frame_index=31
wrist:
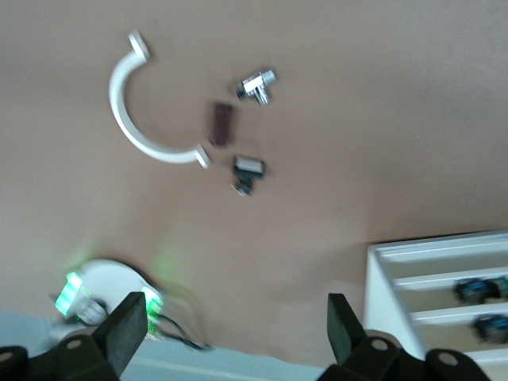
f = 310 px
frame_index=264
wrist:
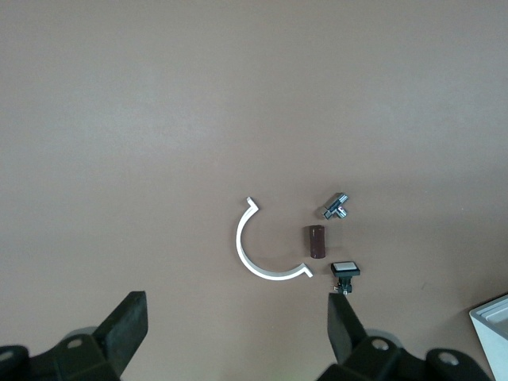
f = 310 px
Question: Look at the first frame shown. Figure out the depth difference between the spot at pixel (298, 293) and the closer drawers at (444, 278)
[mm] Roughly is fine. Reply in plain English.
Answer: My estimate is 164 mm.

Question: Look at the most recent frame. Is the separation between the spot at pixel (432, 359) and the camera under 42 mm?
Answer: no

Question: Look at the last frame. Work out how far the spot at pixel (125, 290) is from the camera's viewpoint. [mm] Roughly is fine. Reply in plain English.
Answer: It's about 626 mm away.

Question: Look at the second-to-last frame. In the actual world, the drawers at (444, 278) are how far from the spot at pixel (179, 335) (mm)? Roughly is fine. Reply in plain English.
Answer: About 602 mm, straight-line.

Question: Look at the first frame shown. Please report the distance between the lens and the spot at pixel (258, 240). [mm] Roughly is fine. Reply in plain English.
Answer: 596 mm.

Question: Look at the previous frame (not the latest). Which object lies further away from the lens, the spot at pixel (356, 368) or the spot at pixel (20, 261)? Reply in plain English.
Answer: The spot at pixel (20, 261) lies farther out.

